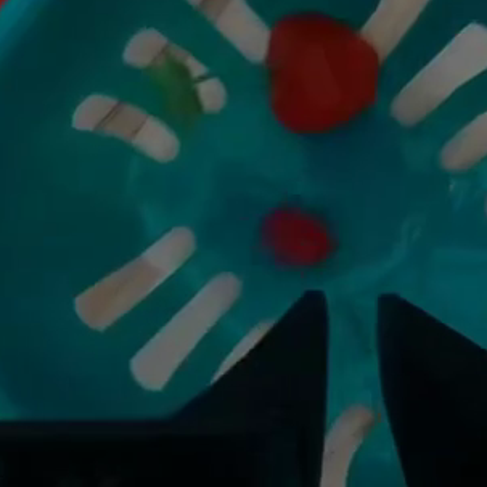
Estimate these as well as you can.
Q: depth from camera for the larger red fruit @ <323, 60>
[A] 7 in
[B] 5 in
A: [A] 7 in
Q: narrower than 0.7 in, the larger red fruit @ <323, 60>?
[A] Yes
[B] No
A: [B] No
